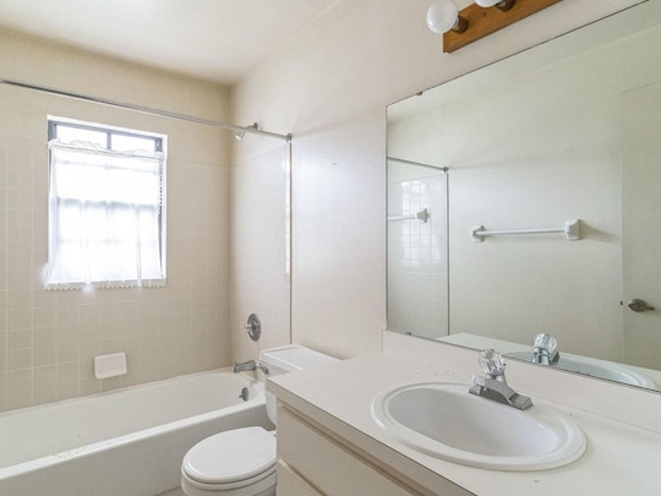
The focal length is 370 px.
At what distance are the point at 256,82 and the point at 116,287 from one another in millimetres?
1671

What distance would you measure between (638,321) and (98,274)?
8.62 feet

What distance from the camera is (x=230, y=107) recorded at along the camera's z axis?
112 inches

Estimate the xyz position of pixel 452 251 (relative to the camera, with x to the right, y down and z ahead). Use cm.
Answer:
(46, 1, 140)

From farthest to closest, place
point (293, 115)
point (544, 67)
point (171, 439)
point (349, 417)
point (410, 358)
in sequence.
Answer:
point (293, 115)
point (171, 439)
point (410, 358)
point (544, 67)
point (349, 417)

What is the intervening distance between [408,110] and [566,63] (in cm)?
56

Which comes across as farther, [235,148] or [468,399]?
[235,148]

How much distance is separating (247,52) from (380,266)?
1.67 meters

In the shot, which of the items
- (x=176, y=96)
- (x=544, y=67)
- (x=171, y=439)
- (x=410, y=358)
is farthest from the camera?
(x=176, y=96)

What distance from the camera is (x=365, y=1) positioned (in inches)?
65.8

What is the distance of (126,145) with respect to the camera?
2.50 metres

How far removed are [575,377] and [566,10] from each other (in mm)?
1026

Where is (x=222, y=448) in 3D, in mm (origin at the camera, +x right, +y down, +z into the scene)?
(-474, 873, 1584)

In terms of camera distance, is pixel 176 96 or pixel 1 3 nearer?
pixel 1 3

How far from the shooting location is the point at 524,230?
119cm

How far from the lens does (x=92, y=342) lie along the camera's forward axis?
2.29 metres

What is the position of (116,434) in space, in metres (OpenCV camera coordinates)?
(-1.34, 1.16, 2.26)

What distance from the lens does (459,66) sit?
1329 mm

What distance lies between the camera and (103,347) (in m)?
2.33

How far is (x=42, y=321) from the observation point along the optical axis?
2.13 m

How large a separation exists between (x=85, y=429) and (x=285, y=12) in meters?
2.66

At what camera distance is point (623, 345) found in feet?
3.24

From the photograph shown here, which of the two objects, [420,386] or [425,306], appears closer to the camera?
[420,386]
